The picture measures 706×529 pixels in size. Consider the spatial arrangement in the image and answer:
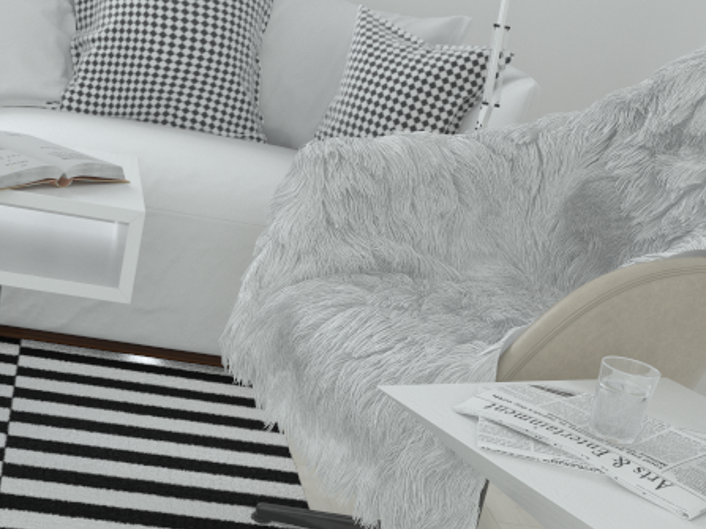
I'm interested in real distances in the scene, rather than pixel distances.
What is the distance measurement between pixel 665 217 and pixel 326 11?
144cm

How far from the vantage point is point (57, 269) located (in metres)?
2.36

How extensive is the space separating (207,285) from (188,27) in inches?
27.7

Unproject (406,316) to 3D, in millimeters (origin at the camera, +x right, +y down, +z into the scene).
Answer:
(80, 79, 2116)

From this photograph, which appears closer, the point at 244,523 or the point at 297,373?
the point at 297,373

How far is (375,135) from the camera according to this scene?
3.27m

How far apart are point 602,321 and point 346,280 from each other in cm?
52

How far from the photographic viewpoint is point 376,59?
3.31 meters

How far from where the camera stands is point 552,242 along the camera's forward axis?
249 cm

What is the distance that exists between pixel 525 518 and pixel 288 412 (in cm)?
72

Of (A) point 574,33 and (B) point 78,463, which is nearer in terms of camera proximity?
(B) point 78,463

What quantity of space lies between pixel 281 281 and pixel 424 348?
1.16ft

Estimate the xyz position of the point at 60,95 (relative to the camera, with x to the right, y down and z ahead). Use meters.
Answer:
(-0.70, -0.40, 3.37)

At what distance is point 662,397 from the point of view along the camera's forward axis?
1.87 m

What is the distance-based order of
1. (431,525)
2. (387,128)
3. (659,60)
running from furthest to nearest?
(659,60) → (387,128) → (431,525)

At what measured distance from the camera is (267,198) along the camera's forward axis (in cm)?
310

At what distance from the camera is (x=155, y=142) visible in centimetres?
319

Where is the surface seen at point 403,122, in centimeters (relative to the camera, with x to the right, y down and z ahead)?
(11, -32, 324)

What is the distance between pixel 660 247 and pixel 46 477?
1.13 metres

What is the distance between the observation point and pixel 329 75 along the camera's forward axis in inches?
139

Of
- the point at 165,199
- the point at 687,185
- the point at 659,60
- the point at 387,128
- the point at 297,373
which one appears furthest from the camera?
the point at 659,60

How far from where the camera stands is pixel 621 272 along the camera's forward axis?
191 cm

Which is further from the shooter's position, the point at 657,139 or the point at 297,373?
the point at 657,139
